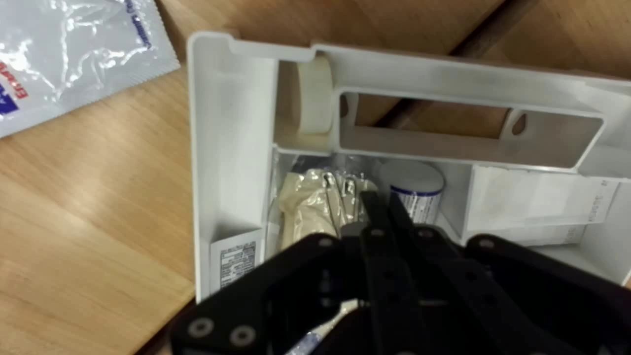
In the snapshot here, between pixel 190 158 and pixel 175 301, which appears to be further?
pixel 175 301

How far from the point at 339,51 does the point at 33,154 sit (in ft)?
0.553

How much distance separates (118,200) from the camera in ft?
0.668

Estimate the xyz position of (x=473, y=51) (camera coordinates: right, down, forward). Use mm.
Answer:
(77, -62, 177)

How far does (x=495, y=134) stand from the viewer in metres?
0.196

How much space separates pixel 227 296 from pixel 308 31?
124 millimetres

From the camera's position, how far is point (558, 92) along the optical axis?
14.7 cm

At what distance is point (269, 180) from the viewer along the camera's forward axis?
0.186 meters

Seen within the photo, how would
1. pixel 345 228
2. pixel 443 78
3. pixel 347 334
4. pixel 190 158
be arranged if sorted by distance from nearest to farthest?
pixel 347 334 < pixel 443 78 < pixel 345 228 < pixel 190 158

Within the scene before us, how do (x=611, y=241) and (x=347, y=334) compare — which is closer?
(x=347, y=334)

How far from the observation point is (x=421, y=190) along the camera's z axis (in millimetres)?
167

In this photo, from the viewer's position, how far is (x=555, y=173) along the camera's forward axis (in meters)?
0.179

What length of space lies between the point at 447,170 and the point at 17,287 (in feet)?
0.870

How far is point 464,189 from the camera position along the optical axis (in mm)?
171

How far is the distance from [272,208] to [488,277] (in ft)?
0.396

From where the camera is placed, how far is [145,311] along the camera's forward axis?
242mm

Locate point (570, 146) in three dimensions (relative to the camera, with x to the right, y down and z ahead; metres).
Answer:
(0.122, -0.015, 0.173)

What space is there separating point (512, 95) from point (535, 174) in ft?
0.171

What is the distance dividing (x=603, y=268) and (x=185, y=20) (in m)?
0.260

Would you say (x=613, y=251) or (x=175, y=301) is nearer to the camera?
(x=613, y=251)

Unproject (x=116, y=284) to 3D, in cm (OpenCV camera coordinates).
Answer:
(-12.8, 6.8, 23.1)

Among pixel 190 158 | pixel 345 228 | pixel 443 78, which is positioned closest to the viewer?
pixel 443 78

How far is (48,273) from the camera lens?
22.4 cm
